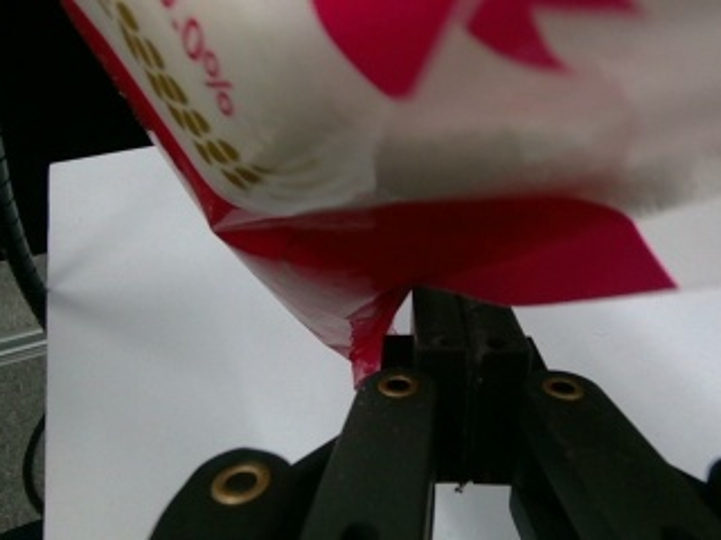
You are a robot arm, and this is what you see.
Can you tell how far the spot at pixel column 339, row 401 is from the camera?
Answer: ~221 millimeters.
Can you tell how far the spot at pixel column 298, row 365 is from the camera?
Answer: ~237 millimeters.
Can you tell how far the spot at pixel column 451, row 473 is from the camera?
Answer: ~78 millimeters.
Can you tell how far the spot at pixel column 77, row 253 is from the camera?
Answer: ~307 millimeters.
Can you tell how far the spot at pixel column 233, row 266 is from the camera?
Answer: ~294 millimeters.
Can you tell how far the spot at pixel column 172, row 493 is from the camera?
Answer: ~194 millimeters.
